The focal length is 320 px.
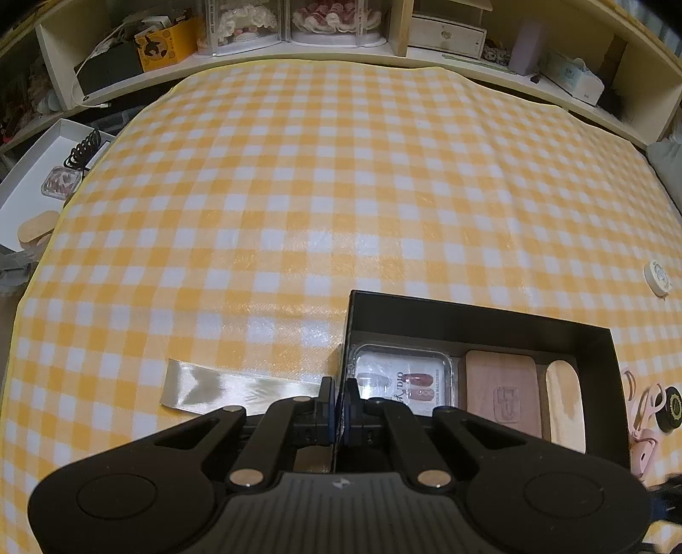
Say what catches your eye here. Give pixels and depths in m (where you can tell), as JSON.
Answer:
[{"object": "white tray", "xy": [30, 188]}, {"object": "dark round jar", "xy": [671, 409]}, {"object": "cream ribbon", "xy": [239, 390], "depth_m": 0.198}, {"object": "black open box", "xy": [478, 313], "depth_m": 0.191}, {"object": "clear nail-tip case", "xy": [403, 379]}, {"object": "pink embossed slab", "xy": [503, 392], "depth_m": 0.196}]

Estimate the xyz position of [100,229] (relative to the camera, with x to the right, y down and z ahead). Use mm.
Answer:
(-235, -80, 238)

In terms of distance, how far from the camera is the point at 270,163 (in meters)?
0.286

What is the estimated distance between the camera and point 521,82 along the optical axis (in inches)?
16.09

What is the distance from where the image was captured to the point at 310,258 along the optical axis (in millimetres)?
246

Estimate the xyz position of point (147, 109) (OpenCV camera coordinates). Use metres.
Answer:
(-0.292, -0.305, 0.342)

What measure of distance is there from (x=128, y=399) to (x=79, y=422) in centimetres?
5.3

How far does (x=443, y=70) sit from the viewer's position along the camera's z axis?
389 millimetres

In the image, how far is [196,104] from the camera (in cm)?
33.8

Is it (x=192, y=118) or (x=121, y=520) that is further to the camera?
(x=192, y=118)

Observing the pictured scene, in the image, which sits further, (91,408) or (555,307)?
(555,307)

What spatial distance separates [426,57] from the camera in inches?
15.99

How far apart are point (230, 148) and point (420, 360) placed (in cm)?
28.1

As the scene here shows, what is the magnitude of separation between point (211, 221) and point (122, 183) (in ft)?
0.461

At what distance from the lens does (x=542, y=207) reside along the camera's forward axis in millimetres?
301

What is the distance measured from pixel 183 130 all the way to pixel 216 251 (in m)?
0.207

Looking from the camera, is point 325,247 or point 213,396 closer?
point 213,396

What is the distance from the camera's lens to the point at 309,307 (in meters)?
0.229
